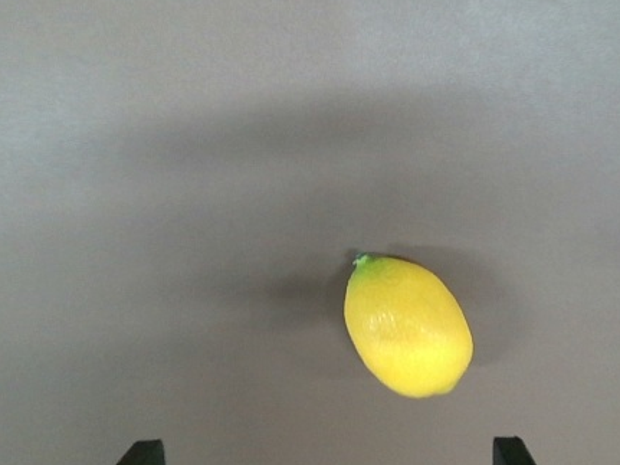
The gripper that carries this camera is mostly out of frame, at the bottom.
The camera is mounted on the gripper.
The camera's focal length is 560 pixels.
(1) After going 0.099 meters forward, am I still short of the lemon located at 407,326? Yes or no?
Solution: Yes.
(2) What's the lateral misalignment of the lemon located at 407,326 relative to the jaws? Tell me briefly.
Solution: Probably 0.034 meters right.
